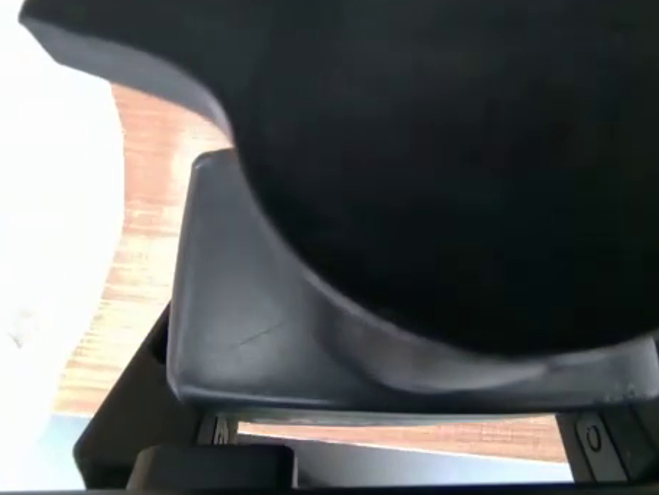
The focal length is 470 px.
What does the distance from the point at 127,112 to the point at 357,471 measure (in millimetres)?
328

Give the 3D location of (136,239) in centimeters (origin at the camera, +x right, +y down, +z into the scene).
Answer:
(-14.6, -0.6, 36.0)

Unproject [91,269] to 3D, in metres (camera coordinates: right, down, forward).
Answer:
(-0.178, 0.017, 0.358)

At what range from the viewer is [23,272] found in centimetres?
35.7

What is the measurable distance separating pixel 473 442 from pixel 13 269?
1.205 feet

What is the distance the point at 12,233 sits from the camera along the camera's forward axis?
14.06 inches

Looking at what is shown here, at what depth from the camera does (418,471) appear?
1.160 feet

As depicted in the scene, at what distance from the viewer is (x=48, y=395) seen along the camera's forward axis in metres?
0.349

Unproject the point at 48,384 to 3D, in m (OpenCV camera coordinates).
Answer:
(-0.206, 0.100, 0.350)

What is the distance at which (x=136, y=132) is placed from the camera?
1.216 feet

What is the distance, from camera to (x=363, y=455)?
355 mm

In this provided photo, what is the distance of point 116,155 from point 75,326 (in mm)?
132

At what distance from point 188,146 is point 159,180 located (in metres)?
0.034

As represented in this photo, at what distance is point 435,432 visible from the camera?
0.350m

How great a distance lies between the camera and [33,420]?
34.7cm

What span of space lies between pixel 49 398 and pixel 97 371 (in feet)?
0.130

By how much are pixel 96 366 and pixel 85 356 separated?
1.1 cm

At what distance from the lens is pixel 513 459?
13.82 inches
